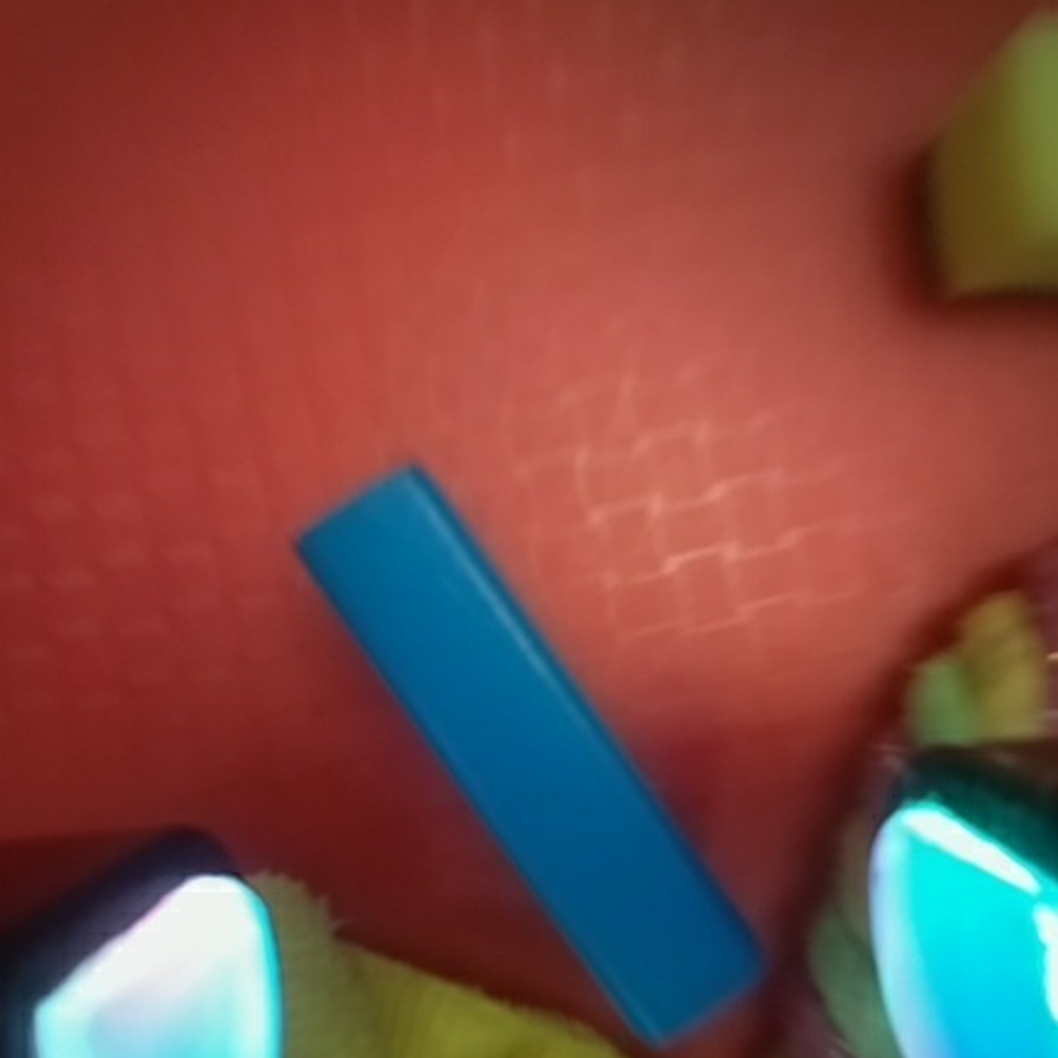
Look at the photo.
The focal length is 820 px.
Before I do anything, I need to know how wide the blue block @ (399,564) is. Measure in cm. 1.8
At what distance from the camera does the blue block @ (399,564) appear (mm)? 95
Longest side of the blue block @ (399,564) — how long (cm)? 7.5
